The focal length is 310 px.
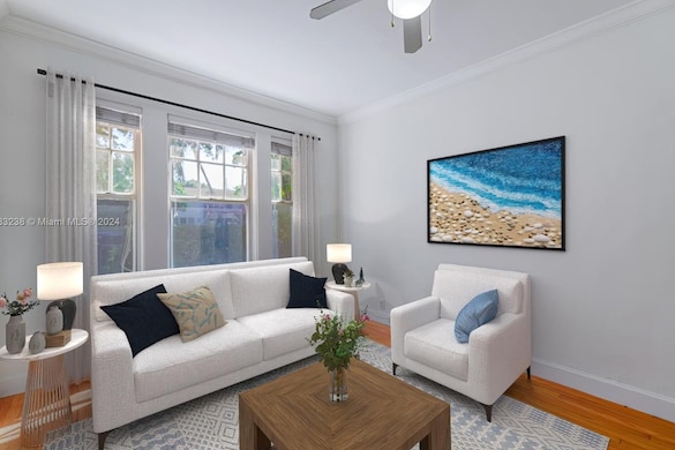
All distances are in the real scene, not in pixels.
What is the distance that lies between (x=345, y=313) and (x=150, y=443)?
178cm

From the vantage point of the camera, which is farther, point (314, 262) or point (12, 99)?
point (314, 262)

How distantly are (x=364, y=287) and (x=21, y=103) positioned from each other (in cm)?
353

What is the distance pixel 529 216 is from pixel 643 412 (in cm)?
162

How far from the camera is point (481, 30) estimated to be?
250 centimetres

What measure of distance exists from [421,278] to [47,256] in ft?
11.8

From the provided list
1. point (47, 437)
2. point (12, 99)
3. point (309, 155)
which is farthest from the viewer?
point (309, 155)

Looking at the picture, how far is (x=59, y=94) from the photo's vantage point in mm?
2607

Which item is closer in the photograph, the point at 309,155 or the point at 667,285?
the point at 667,285

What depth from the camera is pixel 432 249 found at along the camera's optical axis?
3534mm

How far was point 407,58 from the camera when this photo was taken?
293 cm

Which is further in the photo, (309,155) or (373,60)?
(309,155)

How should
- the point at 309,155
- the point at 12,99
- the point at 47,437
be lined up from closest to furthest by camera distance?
the point at 47,437 < the point at 12,99 < the point at 309,155

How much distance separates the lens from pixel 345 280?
3.66 metres

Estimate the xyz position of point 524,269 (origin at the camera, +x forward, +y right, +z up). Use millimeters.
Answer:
(2813, 1732, -409)

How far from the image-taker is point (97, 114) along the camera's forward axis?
2.85m

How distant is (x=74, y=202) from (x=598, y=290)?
441 cm

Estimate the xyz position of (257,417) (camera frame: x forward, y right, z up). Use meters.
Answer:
(1.50, -0.39, -0.93)

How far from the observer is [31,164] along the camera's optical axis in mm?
2556

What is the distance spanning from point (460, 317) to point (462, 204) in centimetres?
131

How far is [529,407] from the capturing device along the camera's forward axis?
228 cm

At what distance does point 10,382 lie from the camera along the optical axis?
8.14 ft

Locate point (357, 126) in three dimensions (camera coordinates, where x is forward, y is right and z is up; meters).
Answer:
(4.44, 0.29, 1.44)
